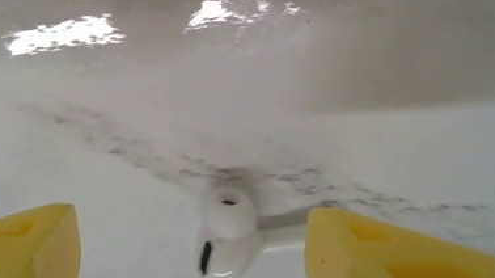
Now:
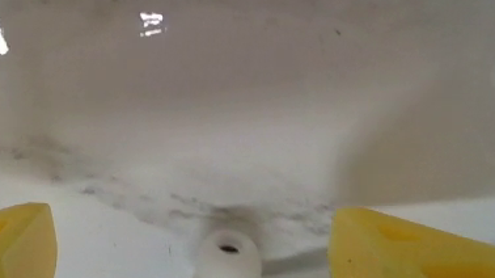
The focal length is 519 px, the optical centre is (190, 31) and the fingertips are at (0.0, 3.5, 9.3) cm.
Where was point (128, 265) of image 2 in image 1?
[148, 217]
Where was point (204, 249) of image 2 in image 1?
[209, 202]
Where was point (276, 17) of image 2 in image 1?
[258, 9]
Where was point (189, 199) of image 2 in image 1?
[196, 161]
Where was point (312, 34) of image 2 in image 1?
[287, 23]
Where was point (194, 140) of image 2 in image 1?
[198, 110]
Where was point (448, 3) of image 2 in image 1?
out of view
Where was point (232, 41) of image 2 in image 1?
[224, 28]
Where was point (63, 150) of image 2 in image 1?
[94, 116]
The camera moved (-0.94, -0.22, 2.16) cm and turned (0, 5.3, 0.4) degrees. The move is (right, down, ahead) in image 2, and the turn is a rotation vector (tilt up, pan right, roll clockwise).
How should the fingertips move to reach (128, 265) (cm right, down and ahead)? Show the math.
In image 1: (148, 217)
Lens distortion: small
Corrected for the turn = (148, 217) rotated by (0, -5.3, -0.4) degrees = (100, 220)
Parallax in y = 220 − 265 = -45 px
Pixels from centre = 220 − 31 = 189 px
Depth = (focal length × move down − pixels from centre × move ahead) ÷ parallax = (519 × (-0.22) − 189 × 2.16) ÷ (-45) = (-114.18 − 408.24) ÷ (-45) = -522.42 ÷ (-45) = 11.6 cm
Right of the camera = (x − centre x) × depth ÷ focal length = (128 − 190) × 11.6 ÷ 519 = -1.4 cm
Down from the camera = (y − centre y) × depth ÷ focal length = (265 − 31) × 11.6 ÷ 519 = 5.2 cm
Offset = (right, down, depth) − fingertips = (-1.4, 5.2, 11.6) − (0.0, 3.5, 9.3) = (-1.4, 1.7, 2.3) cm
Between the fingers? no
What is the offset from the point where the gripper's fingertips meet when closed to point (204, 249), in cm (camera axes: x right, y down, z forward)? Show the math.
In image 1: (209, 202)
Lens distortion: small
Corrected for the turn = (209, 202) rotated by (0, -5.3, -0.4) degrees = (162, 202)
Parallax in y = 202 − 249 = -47 px
Pixels from centre = 202 − 31 = 171 px
Depth = (focal length × move down − pixels from centre × move ahead) ÷ parallax = (519 × (-0.22) − 171 × 2.16) ÷ (-47) = (-114.18 − 369.36) ÷ (-47) = -483.54 ÷ (-47) = 10.3 cm
Right of the camera = (x − centre x) × depth ÷ focal length = (204 − 190) × 10.3 ÷ 519 = 0.3 cm
Down from the camera = (y − centre y) × depth ÷ focal length = (249 − 31) × 10.3 ÷ 519 = 4.3 cm
Offset = (right, down, depth) − fingertips = (0.3, 4.3, 10.3) − (0.0, 3.5, 9.3) = (0.3, 0.8, 1.0) cm
Between the fingers? maybe
